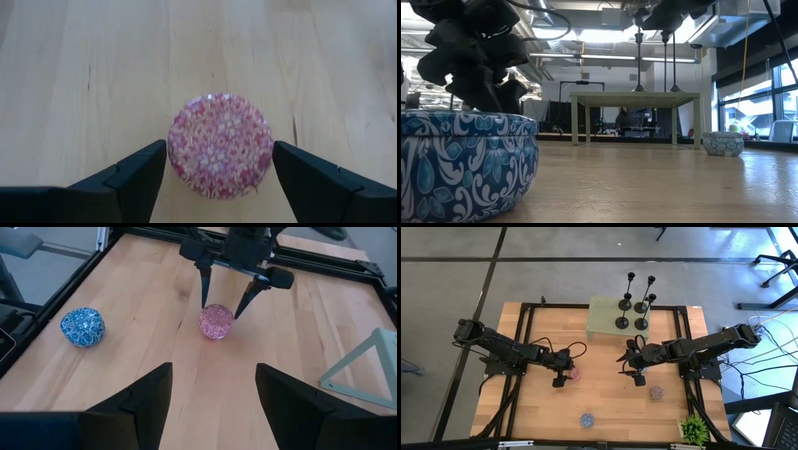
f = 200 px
Question: Is the pink container seen at column 215, row 321 beyond where the jaws end up after a 100 mm advance along their pointing direction? Answer yes or no.
Answer: yes

